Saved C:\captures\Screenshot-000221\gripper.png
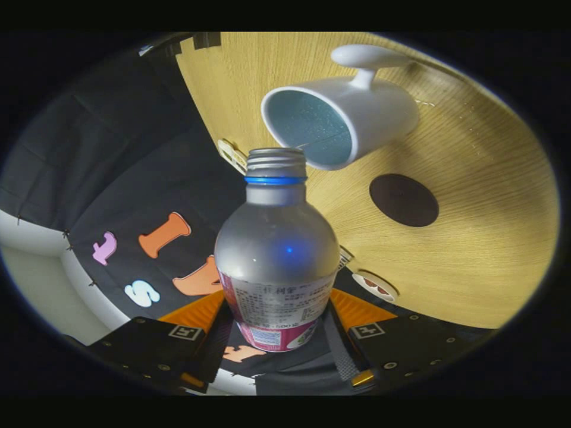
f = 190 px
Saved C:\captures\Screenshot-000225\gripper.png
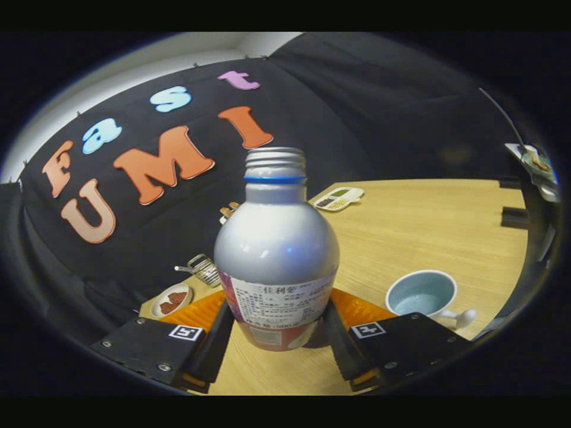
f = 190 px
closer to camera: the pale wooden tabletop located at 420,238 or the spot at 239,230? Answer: Pretty sure it's the spot at 239,230.
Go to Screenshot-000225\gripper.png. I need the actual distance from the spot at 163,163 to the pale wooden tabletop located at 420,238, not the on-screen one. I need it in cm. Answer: About 72.4 cm, straight-line.
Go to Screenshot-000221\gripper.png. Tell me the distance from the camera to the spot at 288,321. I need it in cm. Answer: The spot at 288,321 sits about 8.6 cm away.
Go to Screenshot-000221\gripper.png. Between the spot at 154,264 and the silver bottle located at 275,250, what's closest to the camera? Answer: The silver bottle located at 275,250 is closer.
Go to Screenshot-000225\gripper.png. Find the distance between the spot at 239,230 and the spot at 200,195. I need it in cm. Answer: Close to 59.5 cm.
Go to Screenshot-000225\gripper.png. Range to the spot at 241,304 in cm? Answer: It's roughly 8.8 cm from the lens.
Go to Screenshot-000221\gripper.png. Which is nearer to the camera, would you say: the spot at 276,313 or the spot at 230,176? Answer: I'd say the spot at 276,313.
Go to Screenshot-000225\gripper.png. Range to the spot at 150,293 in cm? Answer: Depth: 58.1 cm.
